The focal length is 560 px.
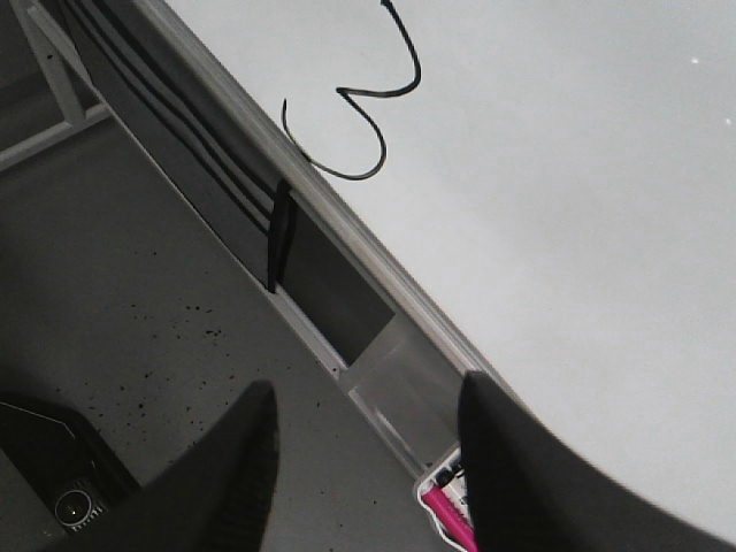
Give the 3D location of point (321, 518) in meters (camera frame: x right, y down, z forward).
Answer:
(-0.094, 0.465, 1.038)

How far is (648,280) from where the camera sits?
26.5cm

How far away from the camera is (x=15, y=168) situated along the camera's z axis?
1.160 m

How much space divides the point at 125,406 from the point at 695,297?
3.324ft

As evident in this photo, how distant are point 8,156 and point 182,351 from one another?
1.657ft

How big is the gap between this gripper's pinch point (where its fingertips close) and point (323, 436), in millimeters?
1024

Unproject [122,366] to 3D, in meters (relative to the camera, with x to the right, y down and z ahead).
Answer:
(-0.469, 0.192, 1.063)

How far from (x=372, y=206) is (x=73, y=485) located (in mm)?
746

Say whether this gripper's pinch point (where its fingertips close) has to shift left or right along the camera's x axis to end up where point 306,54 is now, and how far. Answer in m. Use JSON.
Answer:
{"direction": "left", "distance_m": 0.039}

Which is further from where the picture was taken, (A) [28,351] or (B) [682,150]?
(A) [28,351]

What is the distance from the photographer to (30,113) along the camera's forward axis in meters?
1.141

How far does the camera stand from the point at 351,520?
1.046 m

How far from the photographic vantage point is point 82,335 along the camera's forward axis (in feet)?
3.512

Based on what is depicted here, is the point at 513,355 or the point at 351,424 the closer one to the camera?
the point at 513,355

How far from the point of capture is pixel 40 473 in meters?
0.862

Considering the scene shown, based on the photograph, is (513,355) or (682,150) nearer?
(682,150)

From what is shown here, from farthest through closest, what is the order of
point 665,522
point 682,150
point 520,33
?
point 520,33
point 682,150
point 665,522

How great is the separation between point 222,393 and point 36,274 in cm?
42.8

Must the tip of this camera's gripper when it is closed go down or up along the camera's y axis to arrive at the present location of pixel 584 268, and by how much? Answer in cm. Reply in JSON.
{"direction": "up", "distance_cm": 3.0}

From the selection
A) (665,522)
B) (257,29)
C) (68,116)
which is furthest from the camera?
(68,116)

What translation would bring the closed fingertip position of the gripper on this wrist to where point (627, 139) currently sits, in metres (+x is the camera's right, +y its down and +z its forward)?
(0.113, -0.087, 0.135)

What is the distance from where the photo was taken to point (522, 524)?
7.9cm

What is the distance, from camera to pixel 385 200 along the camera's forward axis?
32.8 centimetres

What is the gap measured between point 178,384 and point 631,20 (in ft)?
3.326

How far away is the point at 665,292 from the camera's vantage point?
0.862ft

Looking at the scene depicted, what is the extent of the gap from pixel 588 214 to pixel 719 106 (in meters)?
0.068

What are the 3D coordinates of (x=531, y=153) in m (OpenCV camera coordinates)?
(0.078, -0.054, 0.277)
